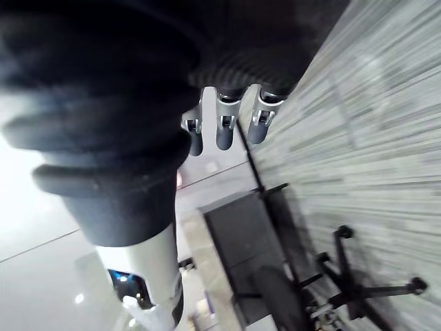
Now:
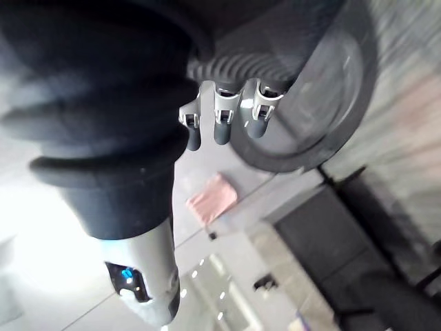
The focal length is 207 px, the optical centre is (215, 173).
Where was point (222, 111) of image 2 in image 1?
moved
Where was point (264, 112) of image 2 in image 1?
on the gripper
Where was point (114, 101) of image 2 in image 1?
on the gripper
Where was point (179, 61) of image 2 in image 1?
on the gripper
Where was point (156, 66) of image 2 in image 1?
on the gripper
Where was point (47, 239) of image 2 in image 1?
out of view
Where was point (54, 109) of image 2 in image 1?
on the gripper
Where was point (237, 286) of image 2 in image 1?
hidden
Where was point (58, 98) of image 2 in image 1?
on the gripper
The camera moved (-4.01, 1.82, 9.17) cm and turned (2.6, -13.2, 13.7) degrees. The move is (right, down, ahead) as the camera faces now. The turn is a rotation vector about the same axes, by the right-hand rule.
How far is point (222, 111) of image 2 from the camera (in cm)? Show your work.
In image 1: it moved, so can't triangulate
Estimated depth: about 16.0 cm
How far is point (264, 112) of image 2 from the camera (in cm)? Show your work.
In image 1: it moves with the camera, so can't triangulate
Estimated depth: about 14.8 cm
